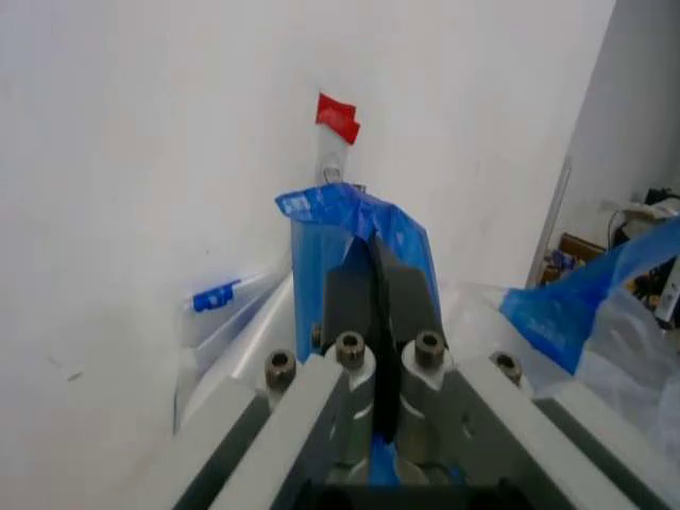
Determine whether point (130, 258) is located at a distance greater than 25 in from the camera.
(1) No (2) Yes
1
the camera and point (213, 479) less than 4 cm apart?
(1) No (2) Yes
1
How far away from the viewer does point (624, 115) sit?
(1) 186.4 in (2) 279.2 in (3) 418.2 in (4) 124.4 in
4
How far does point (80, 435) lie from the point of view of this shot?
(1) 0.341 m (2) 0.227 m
1
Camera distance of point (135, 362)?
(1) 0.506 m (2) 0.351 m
2
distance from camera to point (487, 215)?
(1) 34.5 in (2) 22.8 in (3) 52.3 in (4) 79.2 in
2
